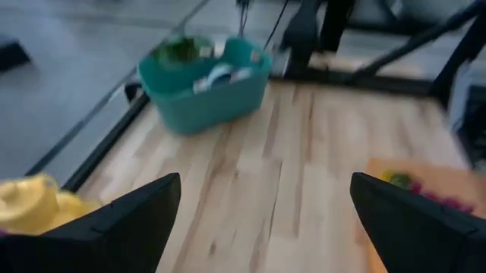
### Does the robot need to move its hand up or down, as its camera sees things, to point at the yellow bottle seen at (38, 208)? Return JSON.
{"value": "down"}

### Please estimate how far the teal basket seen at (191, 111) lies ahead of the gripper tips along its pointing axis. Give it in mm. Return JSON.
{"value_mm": 384}

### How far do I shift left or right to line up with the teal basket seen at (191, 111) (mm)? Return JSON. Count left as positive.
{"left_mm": 118}

